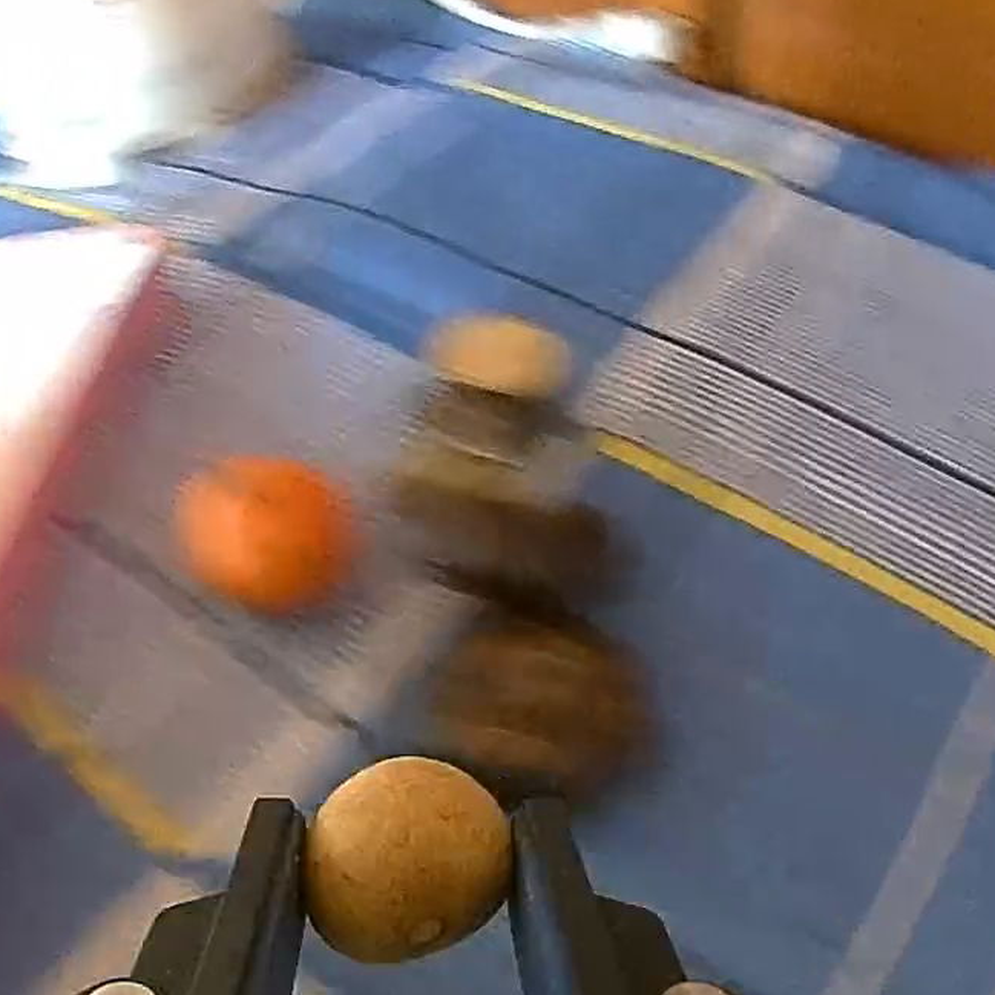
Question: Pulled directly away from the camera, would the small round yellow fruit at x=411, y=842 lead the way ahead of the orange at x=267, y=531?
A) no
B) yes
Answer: A

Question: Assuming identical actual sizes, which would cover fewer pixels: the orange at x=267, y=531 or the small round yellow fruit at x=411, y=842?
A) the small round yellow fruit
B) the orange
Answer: B

